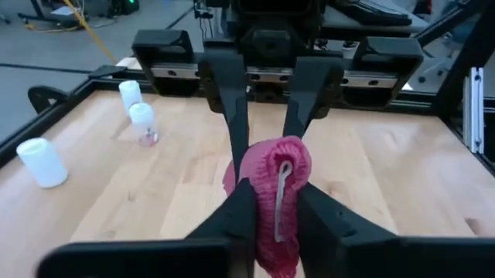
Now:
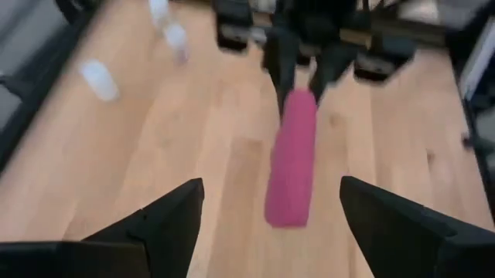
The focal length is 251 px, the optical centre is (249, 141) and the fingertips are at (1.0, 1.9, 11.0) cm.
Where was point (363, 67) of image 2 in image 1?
[349, 83]
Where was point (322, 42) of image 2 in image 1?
[290, 65]
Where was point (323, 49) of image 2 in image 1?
[293, 70]
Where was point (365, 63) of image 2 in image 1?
[350, 79]
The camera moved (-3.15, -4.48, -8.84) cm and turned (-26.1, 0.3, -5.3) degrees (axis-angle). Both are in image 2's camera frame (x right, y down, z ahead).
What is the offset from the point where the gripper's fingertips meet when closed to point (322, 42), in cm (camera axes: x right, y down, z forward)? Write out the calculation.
Same point in image 1: (290, 65)
Lens distortion: small
With the camera's turn undone = (290, 65) rotated by (26.1, -0.3, 5.3) degrees = (316, -86)
Shift in y = -86 − 42 = -128 px
Pixels from centre = -86 − 141 = -227 px
Depth = (focal length × move down − pixels from centre × move ahead) ÷ shift = (251 × (-4.48) − (-227) × (-8.84)) ÷ (-128) = (-1124.48 − 2006.68) ÷ (-128) = -3131.16 ÷ (-128) = 24.5 cm
Right of the camera = (x − centre x) × depth ÷ focal length = (322 − 249) × 24.5 ÷ 251 = 7.1 cm
Down from the camera = (y − centre y) × depth ÷ focal length = (42 − 141) × 24.5 ÷ 251 = -9.7 cm
Offset = (right, down, depth) − fingertips = (7.1, -9.7, 24.5) − (1.0, 1.9, 11.0) = (6.1, -11.6, 13.5) cm
Between the fingers? no
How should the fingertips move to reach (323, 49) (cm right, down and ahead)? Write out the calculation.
Same point in image 1: (293, 70)
Lens distortion: small
With the camera's turn undone = (293, 70) rotated by (26.1, -0.3, 5.3) degrees = (319, -77)
Shift in y = -77 − 49 = -126 px
Pixels from centre = -77 − 141 = -218 px
Depth = (focal length × move down − pixels from centre × move ahead) ÷ shift = (251 × (-4.48) − (-218) × (-8.84)) ÷ (-126) = (-1124.48 − 1927.12) ÷ (-126) = -3051.6 ÷ (-126) = 24.2 cm
Right of the camera = (x − centre x) × depth ÷ focal length = (323 − 249) × 24.2 ÷ 251 = 7.1 cm
Down from the camera = (y − centre y) × depth ÷ focal length = (49 − 141) × 24.2 ÷ 251 = -8.9 cm
Offset = (right, down, depth) − fingertips = (7.1, -8.9, 24.2) − (1.0, 1.9, 11.0) = (6.1, -10.8, 13.2) cm
Between the fingers? no
